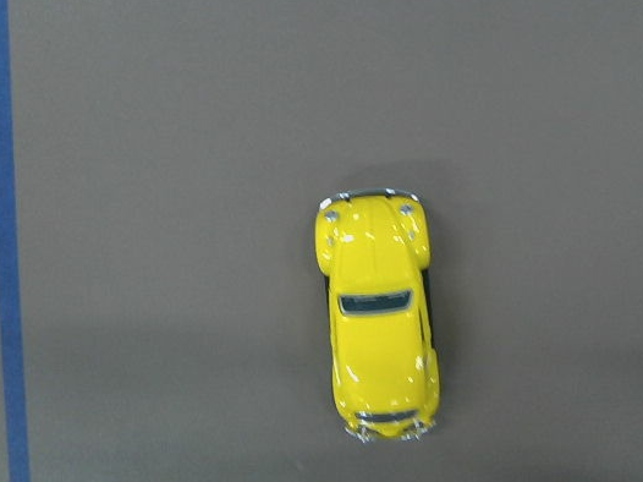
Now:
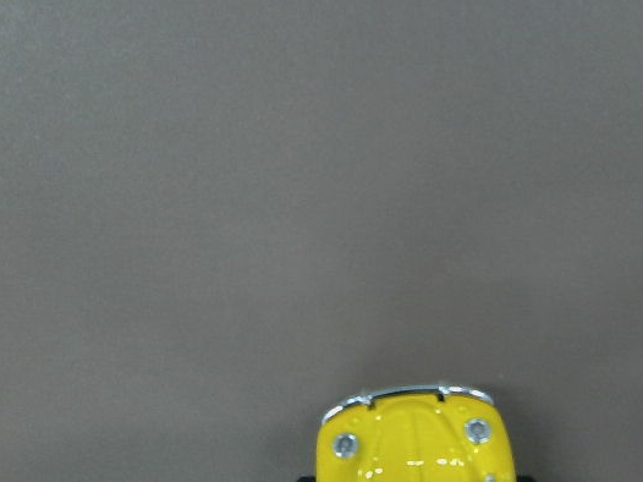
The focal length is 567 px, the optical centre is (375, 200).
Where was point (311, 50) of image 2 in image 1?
[382, 44]
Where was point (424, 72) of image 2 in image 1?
[456, 70]
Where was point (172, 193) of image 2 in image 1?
[277, 129]
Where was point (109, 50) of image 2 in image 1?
[245, 25]
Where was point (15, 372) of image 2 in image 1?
[159, 231]
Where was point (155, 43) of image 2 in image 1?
[277, 24]
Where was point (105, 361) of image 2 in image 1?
[220, 232]
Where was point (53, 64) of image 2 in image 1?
[206, 29]
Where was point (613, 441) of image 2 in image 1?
[539, 325]
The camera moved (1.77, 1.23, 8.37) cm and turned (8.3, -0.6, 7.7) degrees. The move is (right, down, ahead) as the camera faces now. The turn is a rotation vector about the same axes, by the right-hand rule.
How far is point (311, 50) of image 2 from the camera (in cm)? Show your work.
Match in image 1: (382, 44)
Lens distortion: small
Without the rotation = (382, 44) rotated by (-8.3, 0.6, -7.7) degrees = (373, 129)
Disparity in y = 129 − 50 = 79 px
Pixels from centre = 129 − 200 = -71 px
Depth = (focal length × move down − pixels from centre × move ahead) ÷ disparity = (567 × 1.23 − (-71) × 8.37) ÷ 79 = (697.41 − (-594.27)) ÷ 79 = 1291.68 ÷ 79 = 16.4 cm
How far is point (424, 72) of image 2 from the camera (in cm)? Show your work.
Match in image 1: (456, 70)
Lens distortion: small
Without the rotation = (456, 70) rotated by (-8.3, 0.6, -7.7) degrees = (448, 144)
Disparity in y = 144 − 72 = 72 px
Pixels from centre = 144 − 200 = -56 px
Depth = (focal length × move down − pixels from centre × move ahead) ÷ disparity = (567 × 1.23 − (-56) × 8.37) ÷ 72 = (697.41 − (-468.72)) ÷ 72 = 1166.13 ÷ 72 = 16.2 cm
